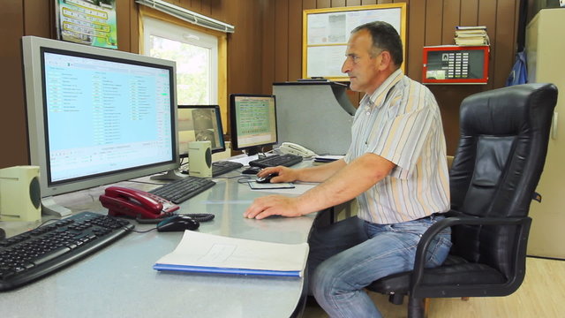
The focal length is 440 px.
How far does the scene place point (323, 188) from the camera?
1.41 metres

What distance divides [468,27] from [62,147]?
3.30 meters

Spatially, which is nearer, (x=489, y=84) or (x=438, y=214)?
(x=438, y=214)

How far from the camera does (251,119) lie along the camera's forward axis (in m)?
2.60

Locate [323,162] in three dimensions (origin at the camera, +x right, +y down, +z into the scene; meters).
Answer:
(0.23, 0.02, 2.54)

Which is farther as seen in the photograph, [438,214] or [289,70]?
[289,70]

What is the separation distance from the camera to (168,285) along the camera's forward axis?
2.51ft

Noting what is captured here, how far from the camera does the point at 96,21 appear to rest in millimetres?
2283

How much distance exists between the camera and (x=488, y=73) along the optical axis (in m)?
3.75

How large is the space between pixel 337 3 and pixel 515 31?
5.04ft

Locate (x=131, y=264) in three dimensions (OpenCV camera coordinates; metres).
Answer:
(-0.29, 0.21, 0.87)

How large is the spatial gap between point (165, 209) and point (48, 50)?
20.0 inches

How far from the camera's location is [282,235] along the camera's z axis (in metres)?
1.09

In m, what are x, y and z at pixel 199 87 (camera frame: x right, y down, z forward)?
(-0.66, -0.58, 3.57)

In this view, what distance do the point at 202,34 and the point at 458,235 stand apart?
2588 mm

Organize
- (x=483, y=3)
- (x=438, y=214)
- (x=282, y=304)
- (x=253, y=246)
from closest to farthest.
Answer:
(x=282, y=304)
(x=253, y=246)
(x=438, y=214)
(x=483, y=3)

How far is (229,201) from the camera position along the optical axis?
1.47m

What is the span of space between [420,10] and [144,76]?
308 centimetres

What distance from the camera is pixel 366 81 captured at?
5.77 feet

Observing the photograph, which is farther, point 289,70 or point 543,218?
point 289,70

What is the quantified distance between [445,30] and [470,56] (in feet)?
1.38

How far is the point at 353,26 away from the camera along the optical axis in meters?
4.08

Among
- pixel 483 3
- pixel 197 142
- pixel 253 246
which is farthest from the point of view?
pixel 483 3
